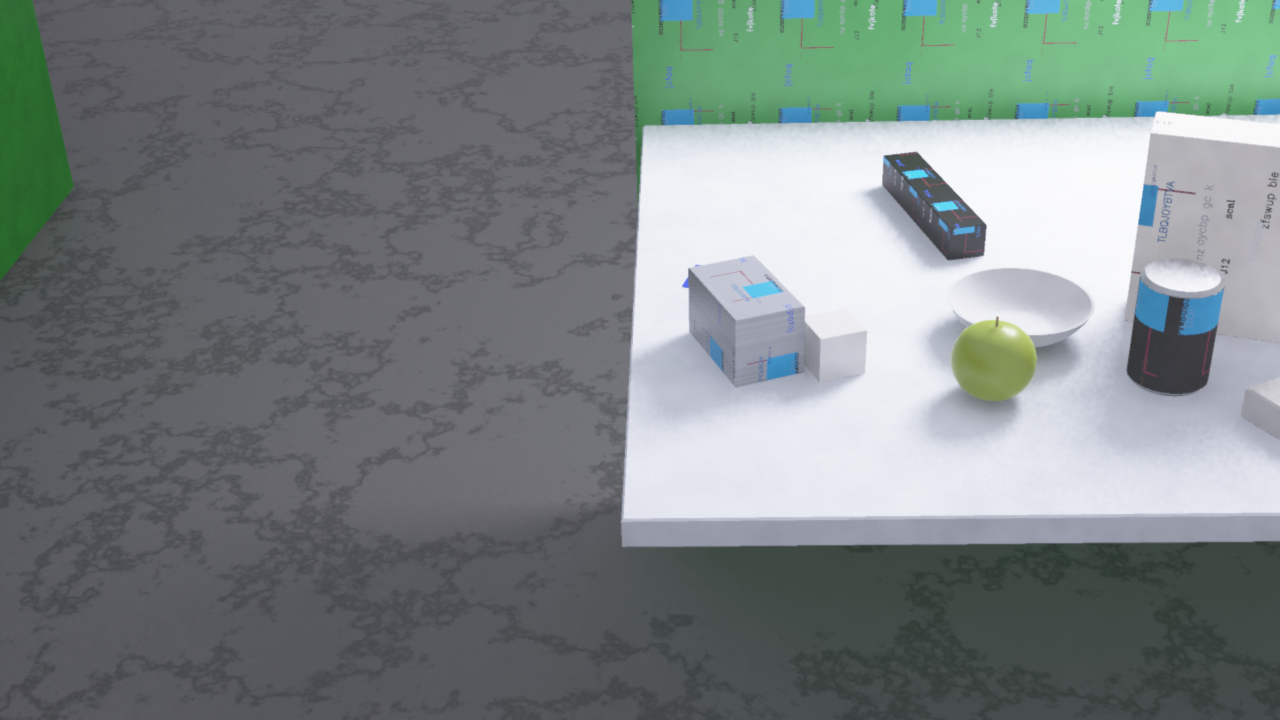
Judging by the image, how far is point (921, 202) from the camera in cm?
180.7

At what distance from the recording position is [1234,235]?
1545mm

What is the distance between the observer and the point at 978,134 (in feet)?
6.741

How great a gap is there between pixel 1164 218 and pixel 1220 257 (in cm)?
6.5

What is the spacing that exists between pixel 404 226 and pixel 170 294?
490mm

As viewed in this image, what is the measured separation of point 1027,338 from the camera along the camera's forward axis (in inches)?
58.30

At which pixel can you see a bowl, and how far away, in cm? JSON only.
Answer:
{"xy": [1023, 301], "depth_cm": 165.1}

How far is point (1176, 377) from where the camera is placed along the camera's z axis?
4.885 feet

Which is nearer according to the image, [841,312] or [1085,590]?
[841,312]

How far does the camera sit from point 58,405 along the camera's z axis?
8.913 ft

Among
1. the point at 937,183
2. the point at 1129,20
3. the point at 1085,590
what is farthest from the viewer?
the point at 1085,590

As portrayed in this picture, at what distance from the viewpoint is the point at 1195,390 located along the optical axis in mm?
1500

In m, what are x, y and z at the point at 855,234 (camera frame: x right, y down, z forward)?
(0.242, -0.141, 1.816)

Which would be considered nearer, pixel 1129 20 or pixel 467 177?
pixel 1129 20

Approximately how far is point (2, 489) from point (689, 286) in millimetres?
1398

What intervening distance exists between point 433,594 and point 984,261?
3.065 ft

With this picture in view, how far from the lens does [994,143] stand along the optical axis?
2.028 m

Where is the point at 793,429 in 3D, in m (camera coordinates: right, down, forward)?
(0.140, 0.063, 1.473)
